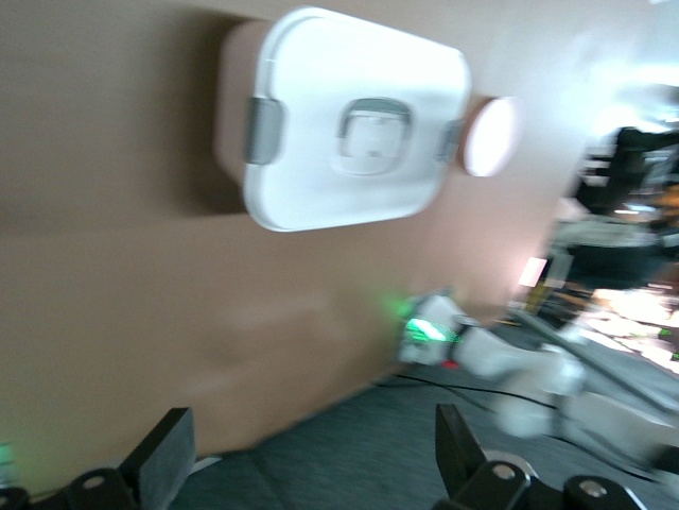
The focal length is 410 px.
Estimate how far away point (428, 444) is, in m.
1.090
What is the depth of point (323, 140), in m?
0.466
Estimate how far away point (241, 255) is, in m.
0.659
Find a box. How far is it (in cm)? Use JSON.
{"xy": [317, 181], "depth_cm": 48.8}
